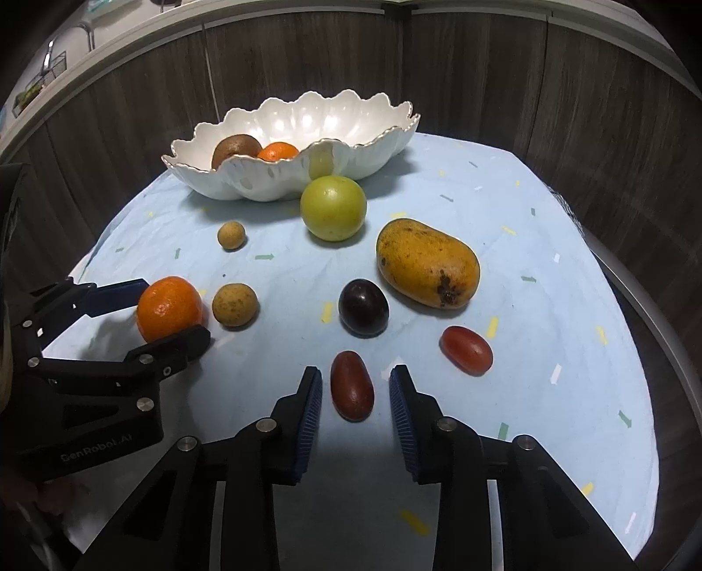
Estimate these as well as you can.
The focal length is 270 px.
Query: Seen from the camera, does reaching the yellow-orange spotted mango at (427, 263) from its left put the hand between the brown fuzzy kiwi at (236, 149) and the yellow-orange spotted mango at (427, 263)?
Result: Yes.
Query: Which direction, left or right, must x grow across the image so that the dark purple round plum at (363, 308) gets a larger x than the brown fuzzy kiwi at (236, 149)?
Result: Right.
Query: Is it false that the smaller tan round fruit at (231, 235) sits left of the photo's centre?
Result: No.
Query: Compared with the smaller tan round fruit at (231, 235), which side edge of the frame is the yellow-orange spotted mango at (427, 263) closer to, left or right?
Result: Right.
